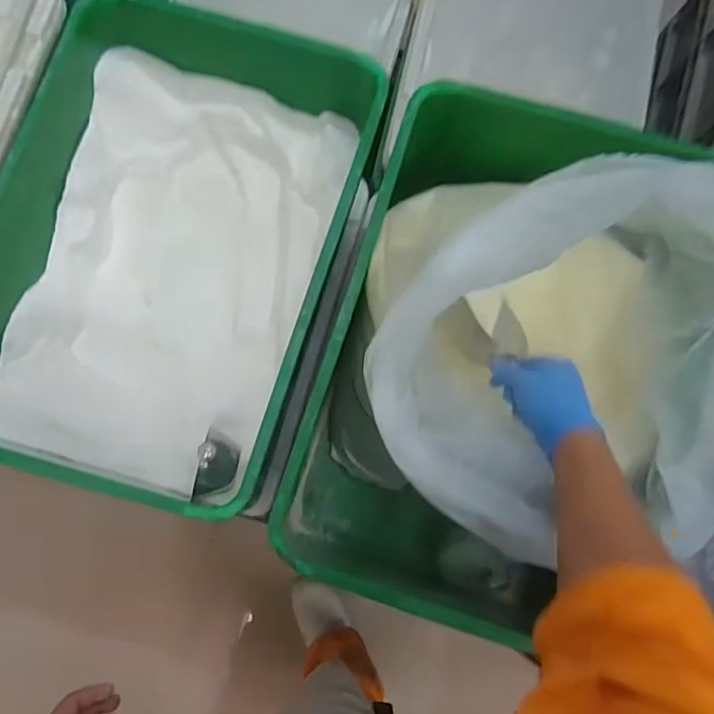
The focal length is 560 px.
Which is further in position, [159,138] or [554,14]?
[554,14]

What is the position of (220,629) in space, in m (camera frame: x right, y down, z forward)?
(-0.311, 0.606, 1.170)

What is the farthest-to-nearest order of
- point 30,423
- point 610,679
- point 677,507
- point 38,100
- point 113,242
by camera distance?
point 113,242 → point 30,423 → point 38,100 → point 677,507 → point 610,679

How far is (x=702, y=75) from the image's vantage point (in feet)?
3.82

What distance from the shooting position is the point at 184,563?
47.26 inches

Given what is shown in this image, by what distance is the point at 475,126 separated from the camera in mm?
781

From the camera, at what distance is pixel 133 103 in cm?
81.3

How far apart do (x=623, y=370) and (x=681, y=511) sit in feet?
0.60

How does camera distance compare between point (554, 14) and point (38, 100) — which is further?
point (554, 14)

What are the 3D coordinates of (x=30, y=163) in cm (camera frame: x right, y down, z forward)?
(-41.5, -24.2, 66.8)

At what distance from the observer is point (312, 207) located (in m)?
0.85

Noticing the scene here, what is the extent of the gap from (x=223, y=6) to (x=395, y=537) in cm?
110.7

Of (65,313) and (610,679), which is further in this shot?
(65,313)

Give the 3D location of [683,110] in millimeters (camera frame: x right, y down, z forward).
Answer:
(581, -446, 1187)

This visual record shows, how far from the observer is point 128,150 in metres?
0.83

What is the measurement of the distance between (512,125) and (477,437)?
0.42 metres

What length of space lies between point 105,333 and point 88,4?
0.43 m

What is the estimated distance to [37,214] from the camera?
709mm

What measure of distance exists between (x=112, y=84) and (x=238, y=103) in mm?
182

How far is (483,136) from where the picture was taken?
78.7 centimetres

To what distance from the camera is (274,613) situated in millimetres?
1206

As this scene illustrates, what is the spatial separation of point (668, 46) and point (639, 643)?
138.9 centimetres

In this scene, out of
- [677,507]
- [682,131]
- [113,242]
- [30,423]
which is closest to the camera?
[677,507]
